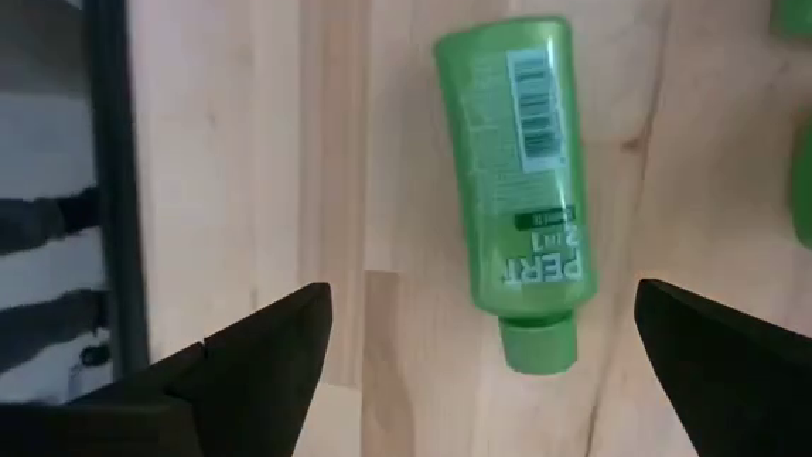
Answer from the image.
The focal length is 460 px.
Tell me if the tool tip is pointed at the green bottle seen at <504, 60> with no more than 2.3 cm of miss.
no

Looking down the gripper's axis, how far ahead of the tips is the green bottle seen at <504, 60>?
approx. 2.7 cm

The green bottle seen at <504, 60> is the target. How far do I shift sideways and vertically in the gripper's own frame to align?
right: 0.3 cm, up: 5.4 cm

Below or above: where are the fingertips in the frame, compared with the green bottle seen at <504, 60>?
below

